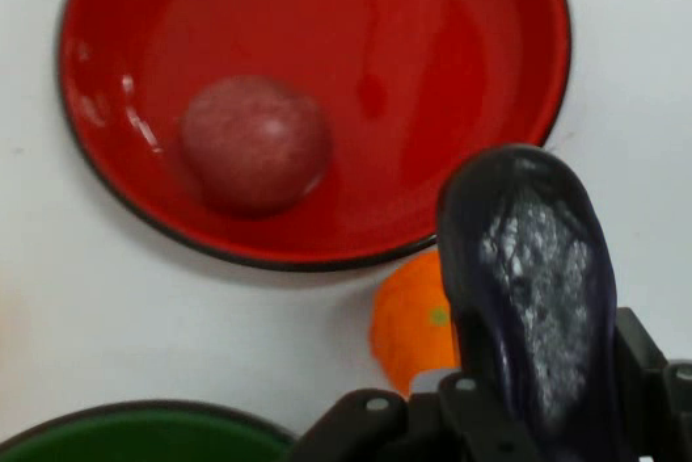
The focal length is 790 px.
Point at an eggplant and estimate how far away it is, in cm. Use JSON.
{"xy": [539, 303], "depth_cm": 17.5}
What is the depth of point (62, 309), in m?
0.355
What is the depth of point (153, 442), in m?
0.313
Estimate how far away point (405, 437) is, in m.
0.141
